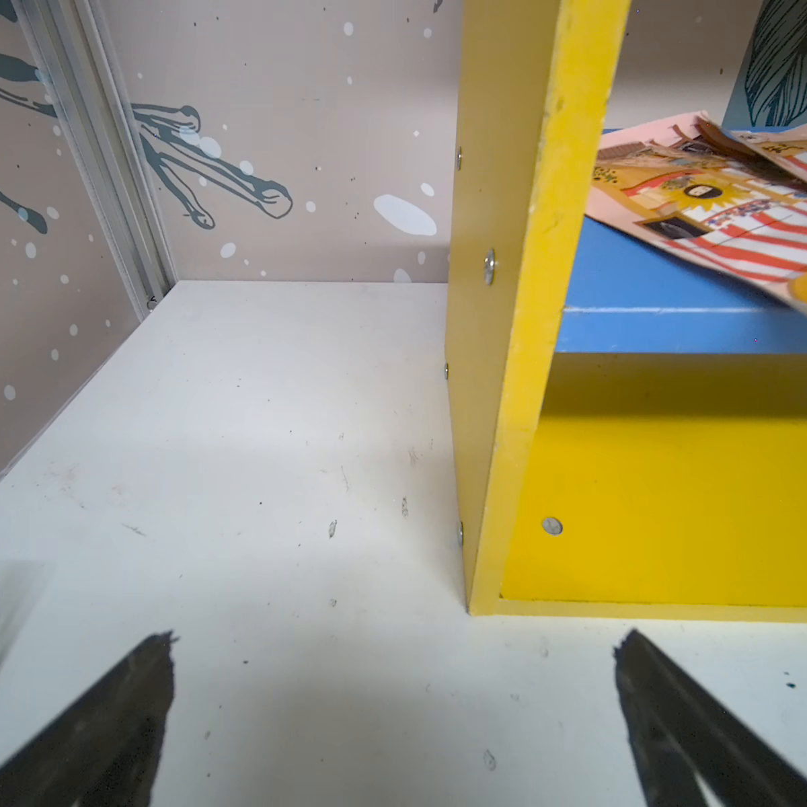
For alignment with the striped-shopfront packet near (771, 231), would you move the gripper left or right? Answer: right
What forward advance puts the fingertips level with the striped-shopfront packet near (771, 231)? Answer in cm. Just the number. Answer: 8
How far do you have to raise or lower the gripper, in its own frame, to point straight at the striped-shopfront packet near (771, 231)? Answer in cm. Just the number. Use signs: + is down. Answer: -7
